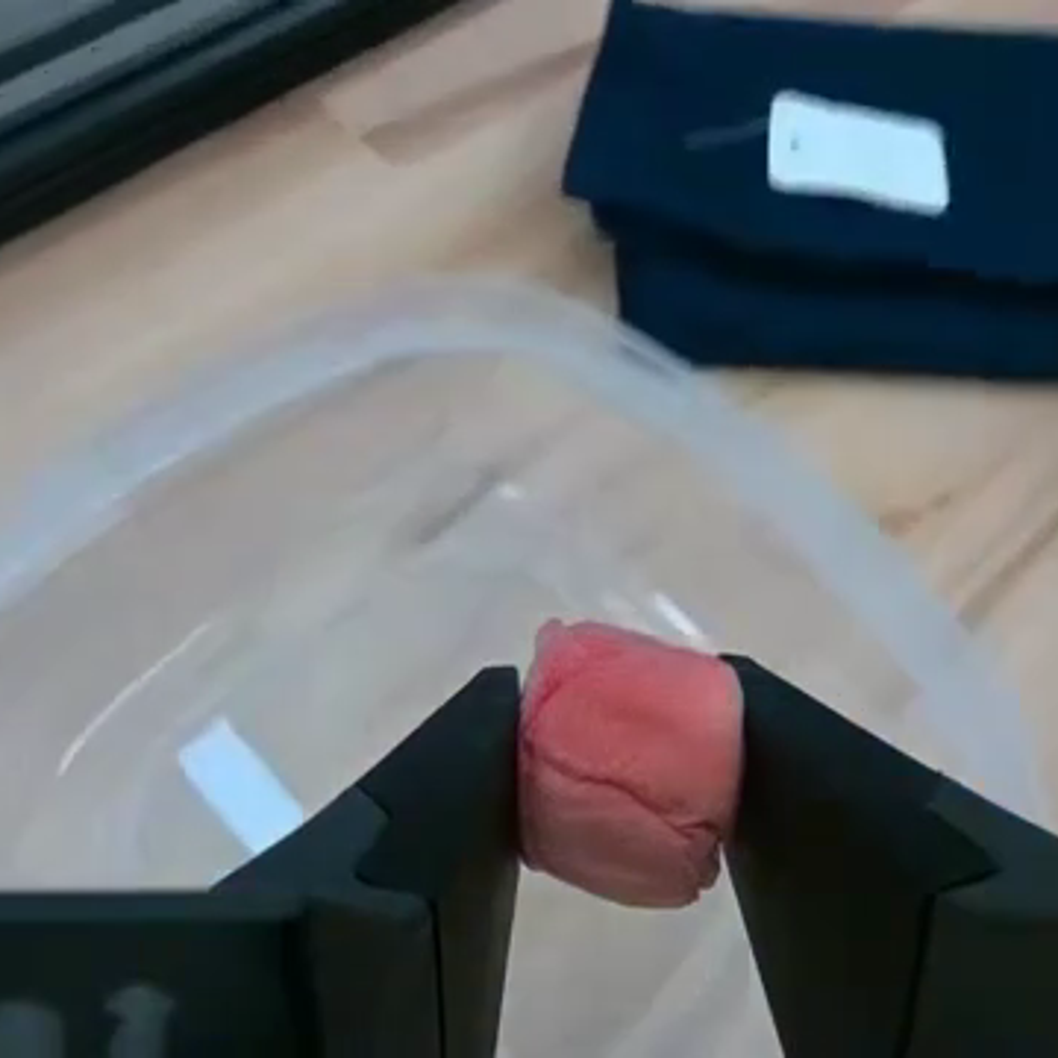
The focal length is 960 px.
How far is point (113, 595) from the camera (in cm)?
20.9
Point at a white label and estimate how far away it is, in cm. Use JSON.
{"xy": [850, 151], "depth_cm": 26.7}
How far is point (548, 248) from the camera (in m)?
0.262
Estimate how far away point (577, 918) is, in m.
0.175
